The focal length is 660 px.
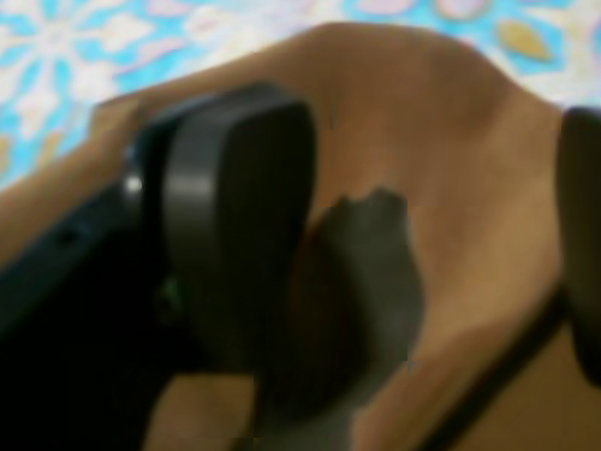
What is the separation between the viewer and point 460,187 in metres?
0.128

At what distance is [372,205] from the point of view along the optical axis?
13.2 centimetres

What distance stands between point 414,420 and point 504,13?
0.104 m

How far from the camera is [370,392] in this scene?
0.120m

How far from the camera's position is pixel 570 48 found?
15.1cm

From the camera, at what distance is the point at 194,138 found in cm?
8.8

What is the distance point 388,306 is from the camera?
124 millimetres

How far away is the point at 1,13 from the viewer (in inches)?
8.29

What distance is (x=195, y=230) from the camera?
8.6 centimetres

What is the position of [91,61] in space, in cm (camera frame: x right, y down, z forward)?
(-5.8, -4.7, 19.4)

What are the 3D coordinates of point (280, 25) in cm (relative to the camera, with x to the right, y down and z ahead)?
(-0.5, -5.4, 17.9)

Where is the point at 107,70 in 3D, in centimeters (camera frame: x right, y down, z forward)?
(-5.3, -4.4, 19.2)

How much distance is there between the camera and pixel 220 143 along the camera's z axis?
8.6 cm
